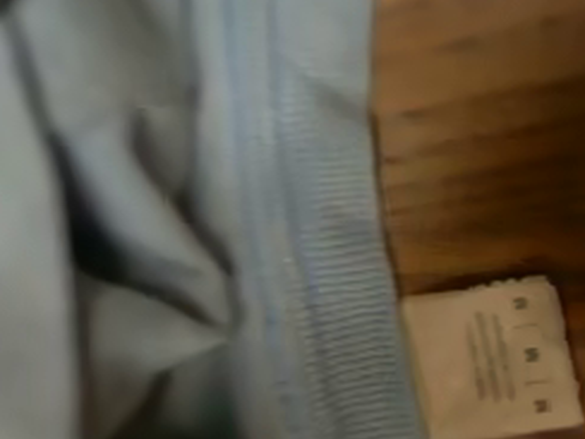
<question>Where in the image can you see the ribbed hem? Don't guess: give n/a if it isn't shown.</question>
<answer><298, 248></answer>
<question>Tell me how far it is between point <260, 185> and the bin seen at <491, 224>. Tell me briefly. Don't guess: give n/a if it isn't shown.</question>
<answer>n/a</answer>
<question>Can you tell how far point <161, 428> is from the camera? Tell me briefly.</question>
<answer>The range from the camera to point <161, 428> is 142 mm.</answer>
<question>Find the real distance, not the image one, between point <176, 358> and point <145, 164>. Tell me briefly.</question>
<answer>The real-world distance between point <176, 358> and point <145, 164> is approximately 33 mm.</answer>
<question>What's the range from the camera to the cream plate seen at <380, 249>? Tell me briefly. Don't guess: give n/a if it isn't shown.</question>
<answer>n/a</answer>
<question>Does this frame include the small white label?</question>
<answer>Yes.</answer>
